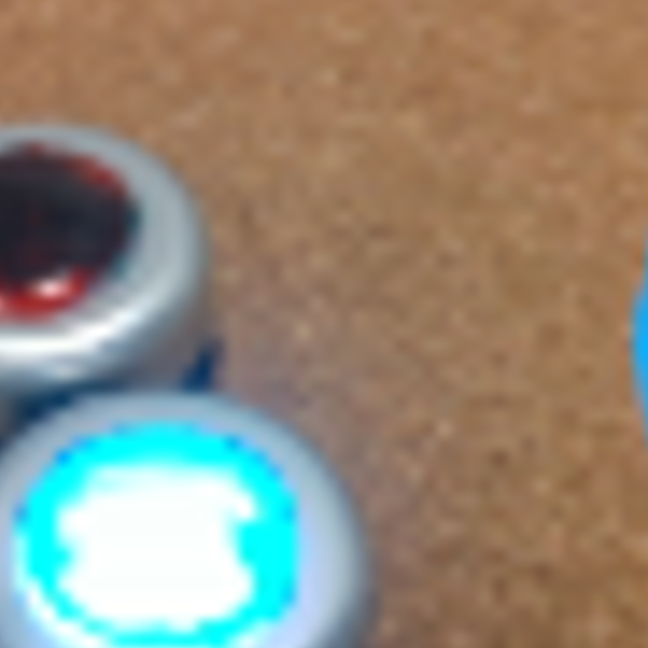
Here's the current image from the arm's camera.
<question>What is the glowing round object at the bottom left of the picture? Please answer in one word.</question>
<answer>Light</answer>
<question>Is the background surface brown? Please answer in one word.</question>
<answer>Yes</answer>
<question>Distance between the blue light located at [147, 556] and pixel [471, 232] please
No need to be exact.</question>
<answer>14cm</answer>
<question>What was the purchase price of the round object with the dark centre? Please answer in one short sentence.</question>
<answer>The price cannot be determined from the photo.</answer>
<question>What is the distance between the camera and pixel [246, 316]? No need to be exact.</question>
<answer>32cm</answer>
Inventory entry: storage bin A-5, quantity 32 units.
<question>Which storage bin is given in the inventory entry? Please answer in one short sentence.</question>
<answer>The storage bin given is A-5.</answer>
<question>Need to know how much deeper pixel [514, 147] is than the blue light located at [147, 556]. No need to be exact.</question>
<answer>13cm</answer>
<question>Between pixel [162, 190] and pixel [471, 232], which is further from where the shot was taken?</question>
<answer>Pixel [471, 232]</answer>
